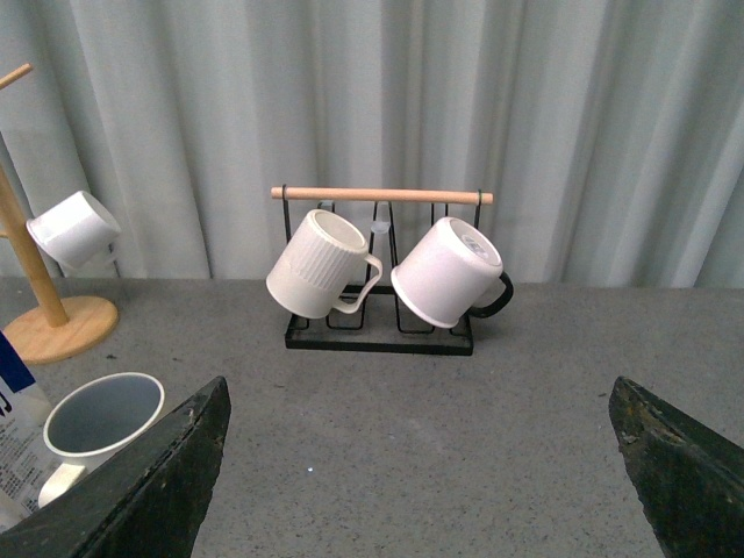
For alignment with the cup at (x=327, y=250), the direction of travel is left.
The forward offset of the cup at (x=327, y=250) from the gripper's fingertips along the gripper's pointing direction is thirty-five centimetres.
